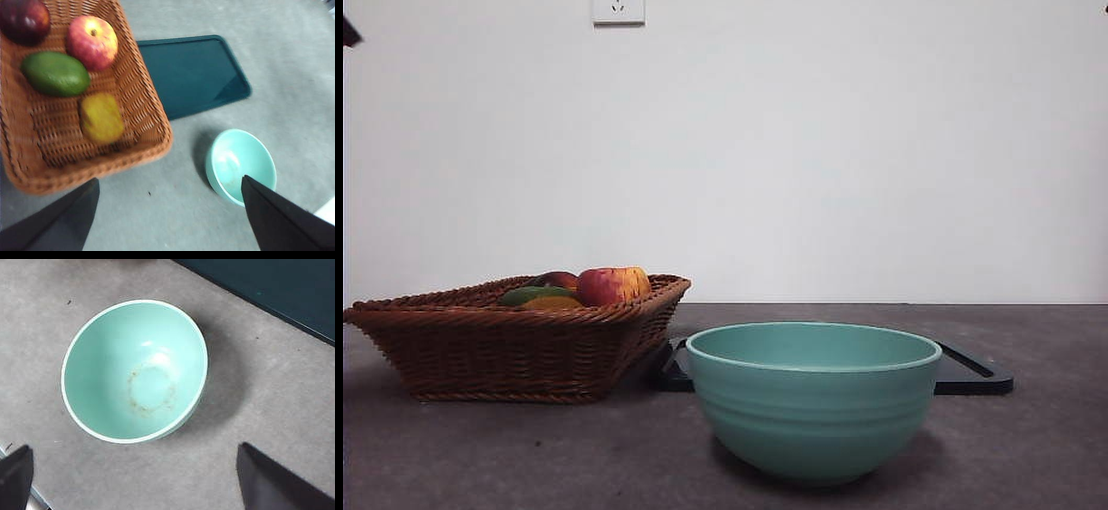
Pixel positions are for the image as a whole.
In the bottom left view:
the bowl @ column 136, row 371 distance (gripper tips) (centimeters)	25.3
